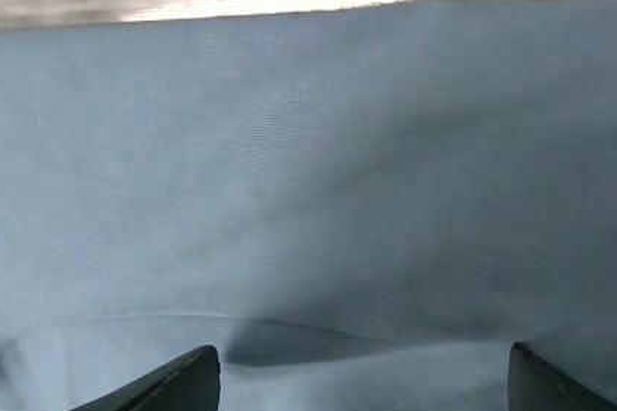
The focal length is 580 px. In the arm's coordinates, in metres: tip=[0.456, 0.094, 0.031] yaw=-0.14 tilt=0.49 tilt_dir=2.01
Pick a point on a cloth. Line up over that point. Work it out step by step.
Cloth: at (361, 199)
Spot straight below the gripper: (378, 331)
Gap right in the image: about -0.004 m
Gap up in the image: about 0.038 m
Image right, in the arm's axes = (cos(yaw), sin(yaw)) = (cos(-0.14), sin(-0.14)) = (0.990, -0.140)
Image up, in the arm's axes = (-sin(yaw), cos(yaw)) = (0.140, 0.990)
Move = gap right * image right + gap up * image up = -0.004 * (0.990, -0.140) + 0.038 * (0.140, 0.990) = (0.001, 0.038) m
New position = tip + move = (0.456, 0.094) + (0.001, 0.038) = (0.457, 0.132) m
Length of the move = sqrt(0.001^2 + 0.038^2) = 0.038 m
Already lined up (within 0.02 m)? 0.038 >= 0.02, so no
